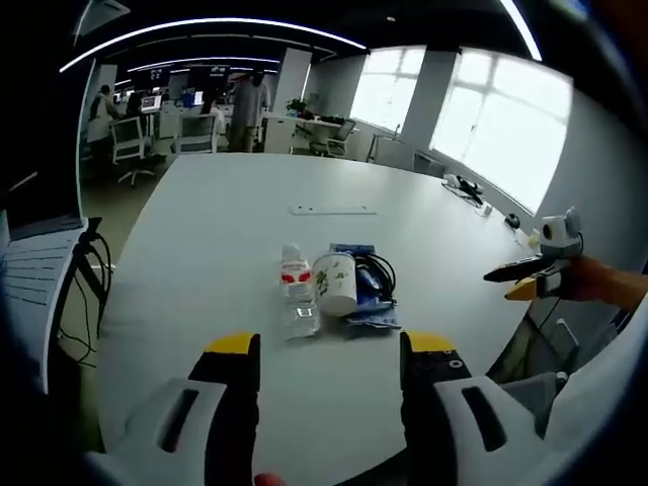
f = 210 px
Input: what depth is the white paper cup at
I need it in mm. Leave out the unit.
Output: 314
Input: How long is the white paper cup in reality in mm? Leave out the unit.
Output: 96
Input: What's the actual width across the white paper cup in mm? Leave out the unit.
Output: 59
